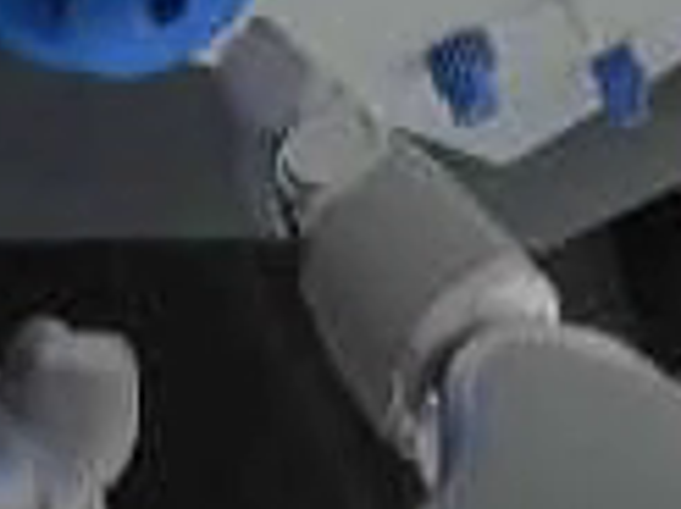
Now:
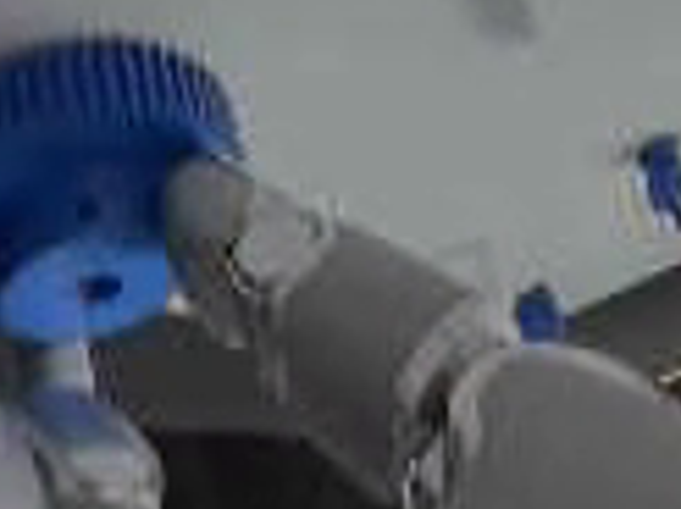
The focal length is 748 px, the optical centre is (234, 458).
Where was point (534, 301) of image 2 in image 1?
[617, 68]
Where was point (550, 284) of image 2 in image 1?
[634, 44]
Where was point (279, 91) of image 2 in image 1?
out of view
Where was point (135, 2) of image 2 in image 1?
out of view
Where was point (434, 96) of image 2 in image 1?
out of view
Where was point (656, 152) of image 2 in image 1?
out of view
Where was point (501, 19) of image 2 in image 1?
out of view
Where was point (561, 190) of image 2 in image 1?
out of view
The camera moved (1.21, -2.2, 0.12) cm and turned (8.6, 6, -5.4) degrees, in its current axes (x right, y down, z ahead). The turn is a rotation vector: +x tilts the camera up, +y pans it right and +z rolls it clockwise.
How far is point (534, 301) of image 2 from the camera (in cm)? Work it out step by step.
Same point in image 1: (617, 68)
Lens distortion: too large to triangulate
Depth ≈ 28.6 cm
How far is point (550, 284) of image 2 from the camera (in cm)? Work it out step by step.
Same point in image 1: (634, 44)
Lens distortion: too large to triangulate
Depth ≈ 29.5 cm
